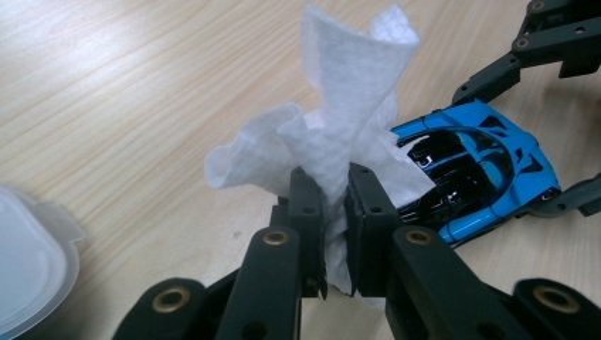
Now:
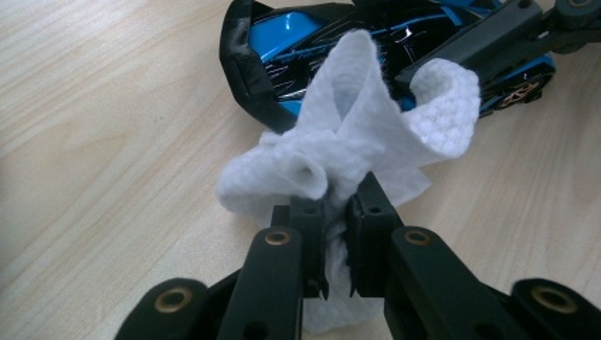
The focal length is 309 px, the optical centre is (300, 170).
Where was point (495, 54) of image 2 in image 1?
moved
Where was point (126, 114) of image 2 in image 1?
[207, 230]
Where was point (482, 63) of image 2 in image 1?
moved
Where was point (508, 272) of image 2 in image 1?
out of view
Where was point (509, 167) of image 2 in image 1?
[544, 270]
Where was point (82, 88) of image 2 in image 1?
[166, 206]
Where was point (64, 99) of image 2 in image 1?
[151, 218]
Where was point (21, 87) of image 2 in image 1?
[113, 206]
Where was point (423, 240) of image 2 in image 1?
on the gripper
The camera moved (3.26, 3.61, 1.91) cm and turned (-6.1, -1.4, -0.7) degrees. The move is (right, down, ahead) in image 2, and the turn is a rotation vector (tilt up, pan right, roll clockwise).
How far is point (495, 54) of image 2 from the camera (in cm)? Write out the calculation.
In image 1: it moved, so can't triangulate
Depth by eye ~ 8.7 cm
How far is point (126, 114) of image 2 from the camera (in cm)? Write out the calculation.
In image 1: (207, 230)
Lens distortion: small
Corrected for the turn = (207, 230) rotated by (6.1, 1.4, 0.7) degrees = (216, 195)
Shift in x = 216 - 126 = 90 px
Pixels from centre = 216 - 300 = -84 px
Depth = (focal length * move right - pixels from centre * move ahead) / shift = (309 * 3.26 - (-84) * 1.91) / 90 = (1007.34 - (-160.44)) / 90 = 1167.78 / 90 = 13.0 cm
